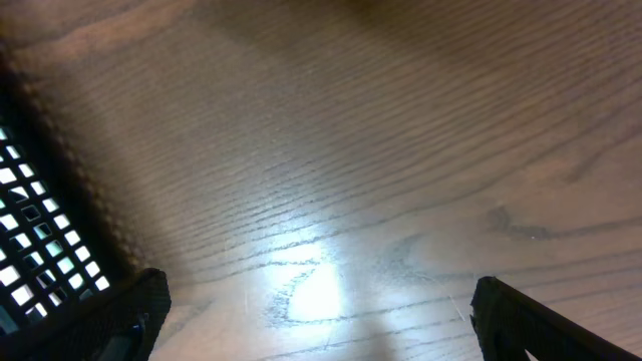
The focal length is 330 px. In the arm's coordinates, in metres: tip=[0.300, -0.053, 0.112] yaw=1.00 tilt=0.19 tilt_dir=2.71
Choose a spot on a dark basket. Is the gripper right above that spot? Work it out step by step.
Dark basket: at (29, 221)
Spot straight below the gripper: (323, 187)
Error right in the image ≈ -0.169 m
Error up in the image ≈ -0.012 m
Image right, in the arm's axes = (cos(yaw), sin(yaw)) = (cos(1.00), sin(1.00)) = (0.540, 0.841)
Image up, in the arm's axes = (-sin(yaw), cos(yaw)) = (-0.841, 0.540)
Move = error right × image right + error up × image up = -0.169 × (0.540, 0.841) + (-0.012) × (-0.841, 0.540) = (-0.081, -0.149) m
New position = tip + move = (0.300, -0.053) + (-0.081, -0.149) = (0.219, -0.202) m
Length of the move = √((-0.081)² + (-0.149)²) = 0.170 m
Lined up (within 0.02 m)? 0.170 ≥ 0.02, so no
